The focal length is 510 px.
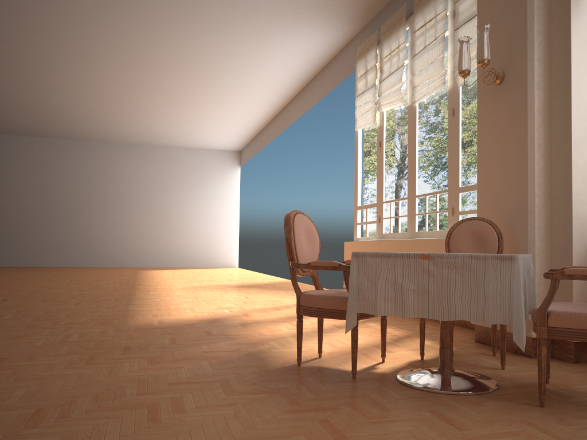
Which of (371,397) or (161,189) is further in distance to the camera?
(161,189)

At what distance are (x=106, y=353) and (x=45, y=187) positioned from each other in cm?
1421

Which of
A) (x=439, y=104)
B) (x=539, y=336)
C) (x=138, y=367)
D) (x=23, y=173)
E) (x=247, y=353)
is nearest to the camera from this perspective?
(x=539, y=336)

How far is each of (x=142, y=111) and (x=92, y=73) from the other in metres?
2.73

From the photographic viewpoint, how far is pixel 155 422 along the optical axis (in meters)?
1.99

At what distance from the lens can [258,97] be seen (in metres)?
11.2

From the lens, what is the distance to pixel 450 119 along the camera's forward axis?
5.15m

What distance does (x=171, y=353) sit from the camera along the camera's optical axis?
129 inches

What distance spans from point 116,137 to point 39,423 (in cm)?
1470

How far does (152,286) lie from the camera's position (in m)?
8.64

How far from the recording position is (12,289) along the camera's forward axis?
7762 millimetres

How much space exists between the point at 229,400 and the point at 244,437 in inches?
18.1

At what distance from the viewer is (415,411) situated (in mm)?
2184

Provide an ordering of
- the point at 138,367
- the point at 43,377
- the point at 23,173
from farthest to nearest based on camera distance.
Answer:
the point at 23,173 → the point at 138,367 → the point at 43,377

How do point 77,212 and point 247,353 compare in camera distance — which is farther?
point 77,212

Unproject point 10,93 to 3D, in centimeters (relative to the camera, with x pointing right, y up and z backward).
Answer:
(-623, 293, -1117)

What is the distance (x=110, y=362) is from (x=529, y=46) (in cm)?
336

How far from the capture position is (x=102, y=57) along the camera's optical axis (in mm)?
8966

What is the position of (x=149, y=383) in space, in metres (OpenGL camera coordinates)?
(-0.72, -0.79, -2.55)

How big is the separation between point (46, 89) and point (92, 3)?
4.63 metres

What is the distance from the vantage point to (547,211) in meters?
3.38

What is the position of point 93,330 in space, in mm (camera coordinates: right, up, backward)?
(-1609, -844, -4095)

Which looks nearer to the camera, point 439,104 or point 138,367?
point 138,367
